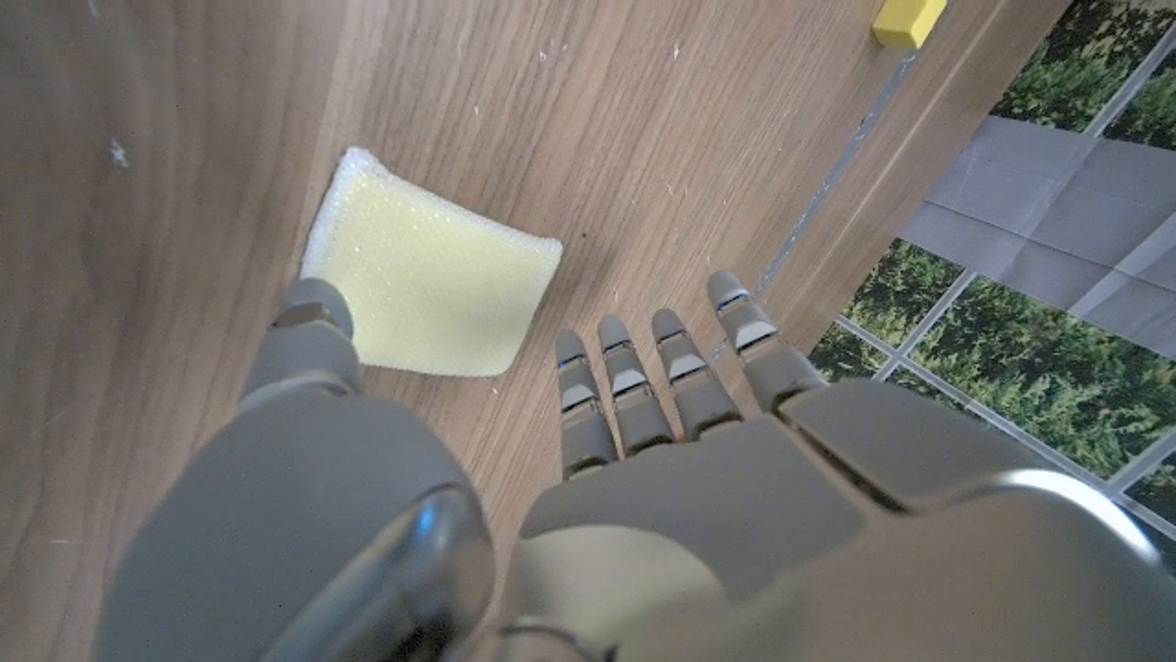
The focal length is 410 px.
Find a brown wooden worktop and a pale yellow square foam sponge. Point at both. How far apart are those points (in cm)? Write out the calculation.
Brown wooden worktop: at (607, 111), depth: about 19.4 cm
Pale yellow square foam sponge: at (427, 276), depth: about 17.9 cm
Gap across the image: about 10.9 cm
Depth gap = 19.4 - 17.9 = 1.5 cm
Straight-line distance = sqrt(gap across the image^2 + depth gap^2) = sqrt(10.9^2 + 1.5^2) = 11.0 cm
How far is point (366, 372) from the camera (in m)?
0.196
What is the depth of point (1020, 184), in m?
0.451
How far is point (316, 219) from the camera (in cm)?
15.0
